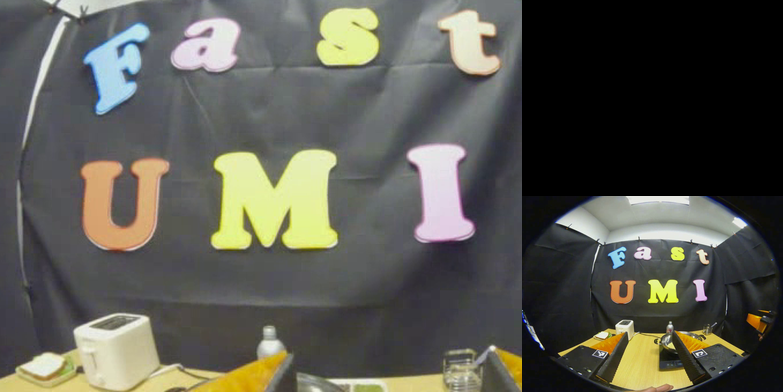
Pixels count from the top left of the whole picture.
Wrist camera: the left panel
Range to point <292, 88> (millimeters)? 1129 millimeters.
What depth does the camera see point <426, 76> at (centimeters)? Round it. 100 centimeters.
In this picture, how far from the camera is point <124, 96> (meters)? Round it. 1.20 meters.
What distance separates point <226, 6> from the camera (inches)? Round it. 48 inches.
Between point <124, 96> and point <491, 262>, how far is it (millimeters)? 1313 millimeters.
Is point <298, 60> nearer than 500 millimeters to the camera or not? No.
